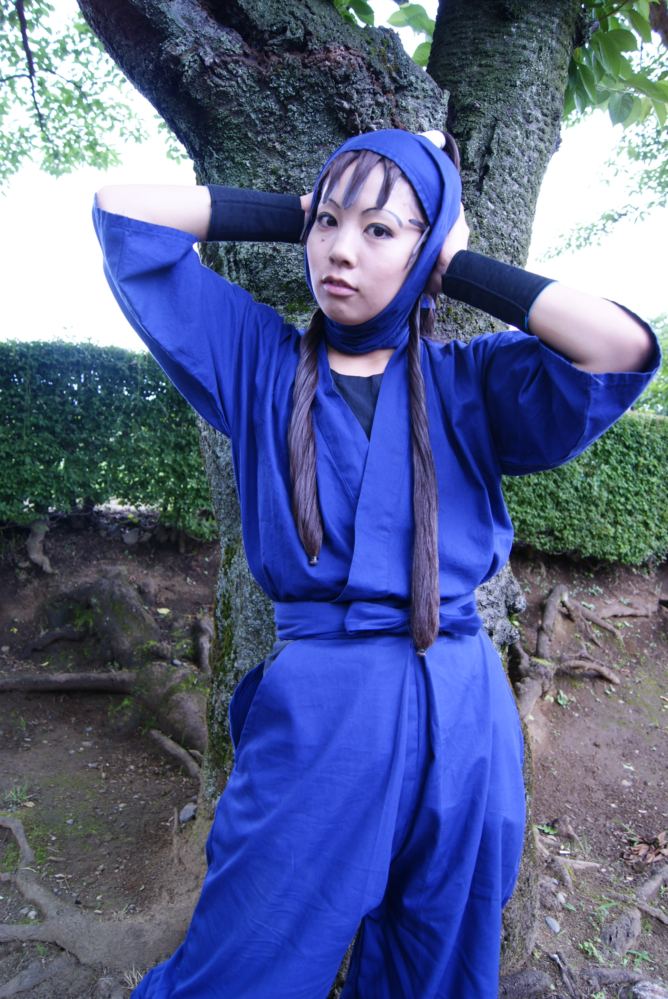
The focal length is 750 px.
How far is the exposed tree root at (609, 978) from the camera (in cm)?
159.0
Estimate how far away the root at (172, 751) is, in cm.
232.5
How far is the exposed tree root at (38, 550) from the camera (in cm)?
390.0
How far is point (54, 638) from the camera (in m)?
3.150
